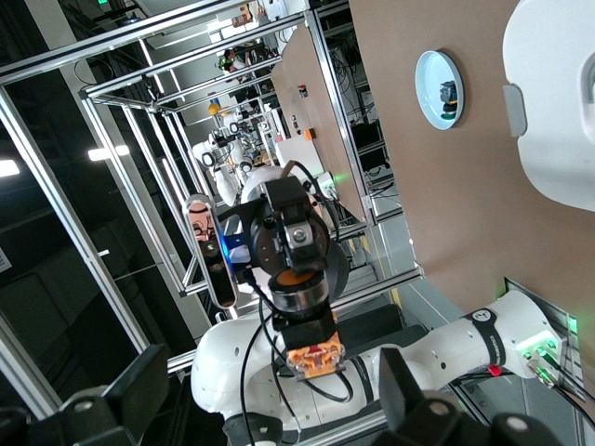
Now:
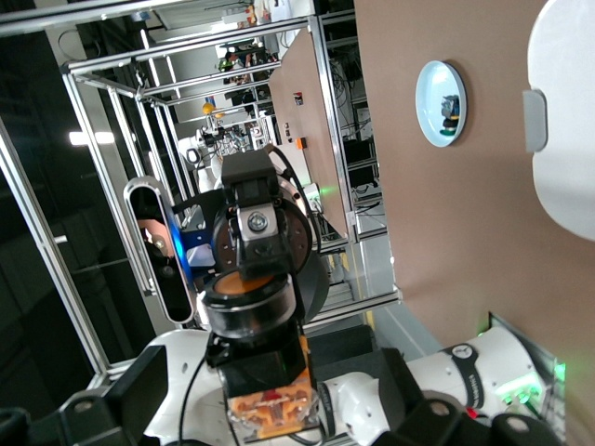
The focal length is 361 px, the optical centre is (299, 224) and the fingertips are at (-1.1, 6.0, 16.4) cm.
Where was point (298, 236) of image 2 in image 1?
[320, 238]
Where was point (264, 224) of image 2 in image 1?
[304, 236]
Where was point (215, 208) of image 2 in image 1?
[250, 217]
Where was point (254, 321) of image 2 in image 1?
[304, 301]
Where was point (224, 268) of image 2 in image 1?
[263, 264]
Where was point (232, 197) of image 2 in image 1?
[279, 217]
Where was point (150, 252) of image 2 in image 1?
[204, 254]
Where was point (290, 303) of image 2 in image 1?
[325, 289]
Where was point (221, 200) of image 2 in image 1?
[256, 210]
